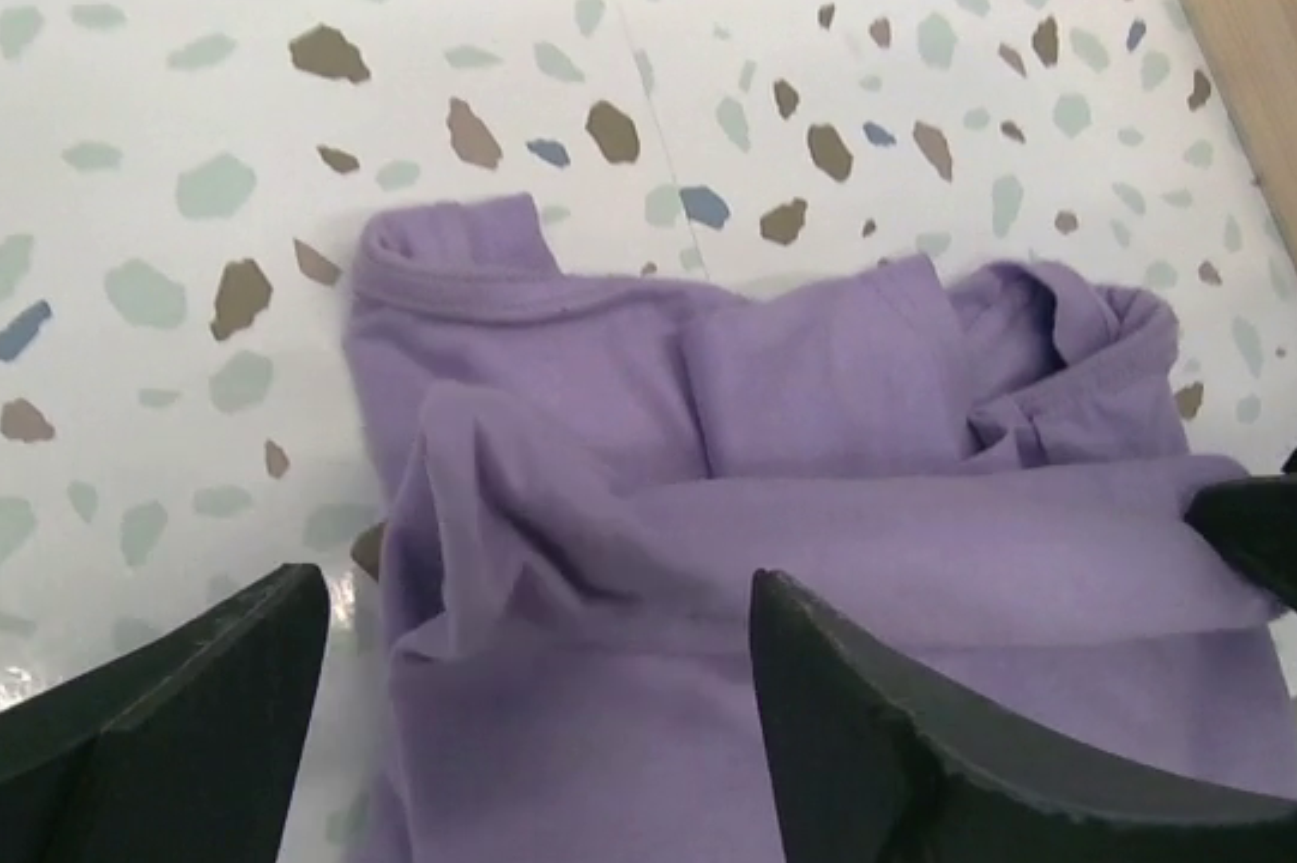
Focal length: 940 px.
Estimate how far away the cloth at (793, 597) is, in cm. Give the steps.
Actual size ~ 21.2 cm
Edges: (382, 602), (1260, 592)
Size in the image = sqrt((1260 - 382)**2 + (602 - 592)**2) = 878 px
Distance from the camera = focal length * actual size / size in the image = 940 * 21.2 / 878 = 22.7 cm
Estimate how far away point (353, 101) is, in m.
0.236
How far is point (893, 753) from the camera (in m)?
0.082
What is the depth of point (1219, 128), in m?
0.349
